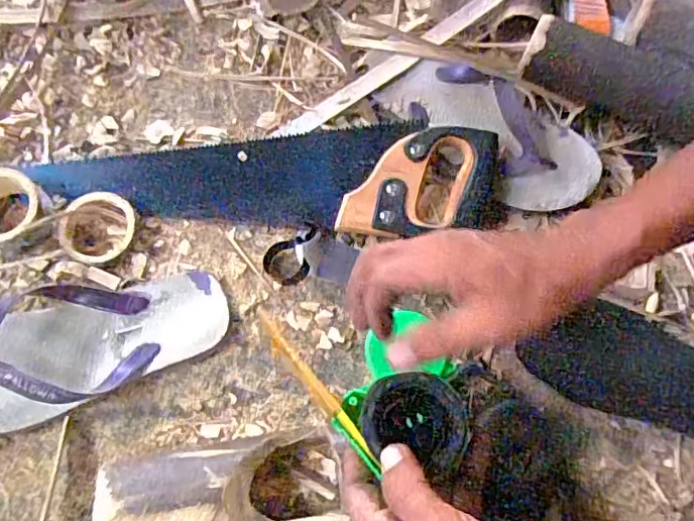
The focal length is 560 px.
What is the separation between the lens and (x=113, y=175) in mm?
531

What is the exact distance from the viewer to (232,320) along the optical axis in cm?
50.1

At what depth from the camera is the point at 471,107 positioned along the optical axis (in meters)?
0.566

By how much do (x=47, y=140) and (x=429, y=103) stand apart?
37.9 cm

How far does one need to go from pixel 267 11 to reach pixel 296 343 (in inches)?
13.93

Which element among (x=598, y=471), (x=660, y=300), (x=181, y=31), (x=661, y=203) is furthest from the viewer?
(x=181, y=31)

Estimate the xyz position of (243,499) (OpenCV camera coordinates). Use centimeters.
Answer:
(-7.6, 17.4, 41.0)

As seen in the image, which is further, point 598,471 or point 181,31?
point 181,31

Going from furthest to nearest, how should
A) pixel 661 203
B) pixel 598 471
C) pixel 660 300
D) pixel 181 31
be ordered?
1. pixel 181 31
2. pixel 660 300
3. pixel 598 471
4. pixel 661 203

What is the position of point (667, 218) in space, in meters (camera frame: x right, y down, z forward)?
(0.186, -0.024, 0.331)

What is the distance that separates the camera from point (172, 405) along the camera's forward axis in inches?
18.74

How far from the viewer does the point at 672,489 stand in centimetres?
48.4

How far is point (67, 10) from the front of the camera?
58.5 cm

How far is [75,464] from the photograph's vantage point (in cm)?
45.0

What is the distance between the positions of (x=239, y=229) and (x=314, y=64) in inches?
8.03

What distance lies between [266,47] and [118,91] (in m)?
0.159

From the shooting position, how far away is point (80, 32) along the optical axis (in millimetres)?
582

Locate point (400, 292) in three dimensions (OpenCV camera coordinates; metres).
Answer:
(0.032, 0.019, 0.335)

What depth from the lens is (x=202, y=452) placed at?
0.426 m

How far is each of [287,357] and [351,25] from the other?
1.172ft

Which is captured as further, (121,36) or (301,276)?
(121,36)

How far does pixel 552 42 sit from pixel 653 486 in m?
0.401

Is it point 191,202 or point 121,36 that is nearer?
point 191,202
